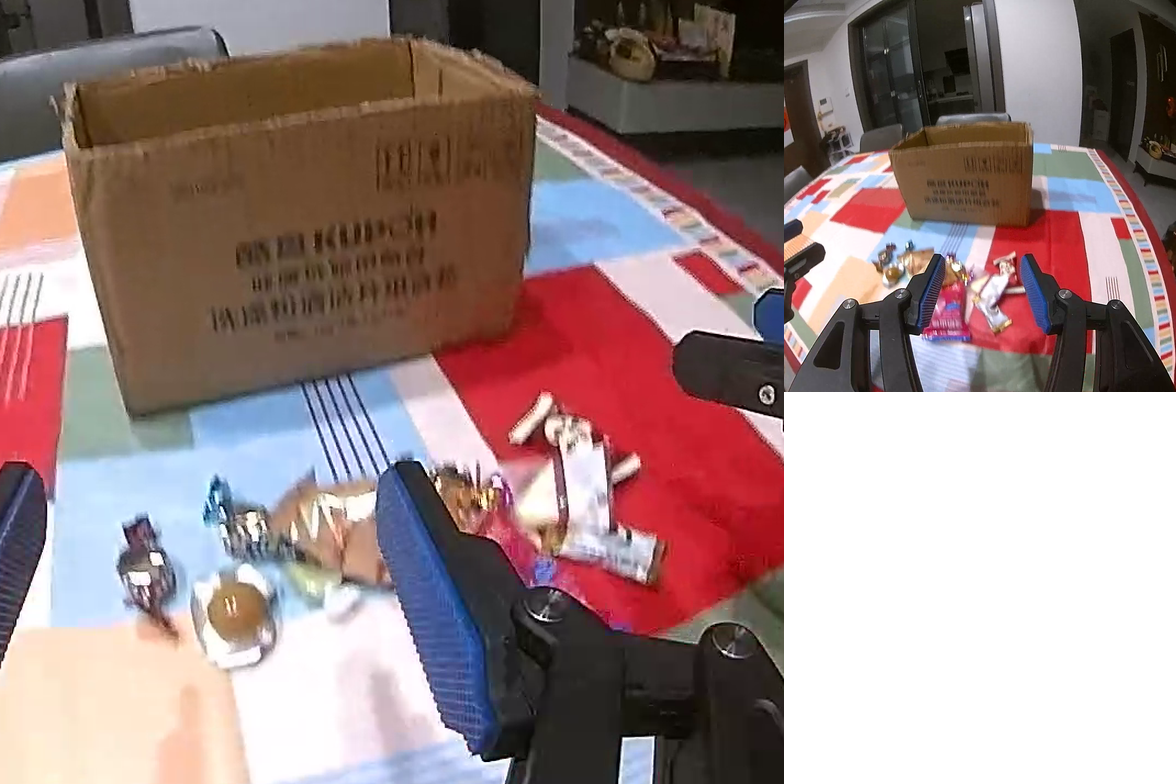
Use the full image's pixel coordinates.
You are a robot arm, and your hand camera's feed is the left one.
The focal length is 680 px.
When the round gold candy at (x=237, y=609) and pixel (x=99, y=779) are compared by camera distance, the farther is the round gold candy at (x=237, y=609).
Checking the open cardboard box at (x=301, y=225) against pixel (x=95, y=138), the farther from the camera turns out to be pixel (x=95, y=138).
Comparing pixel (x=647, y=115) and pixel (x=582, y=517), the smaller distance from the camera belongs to pixel (x=582, y=517).
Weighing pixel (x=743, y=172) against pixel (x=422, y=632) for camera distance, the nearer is pixel (x=422, y=632).
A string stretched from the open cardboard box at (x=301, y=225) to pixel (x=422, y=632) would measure 24 cm.
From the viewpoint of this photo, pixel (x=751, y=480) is 33 cm away.
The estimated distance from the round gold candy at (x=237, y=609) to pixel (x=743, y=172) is 299 cm.
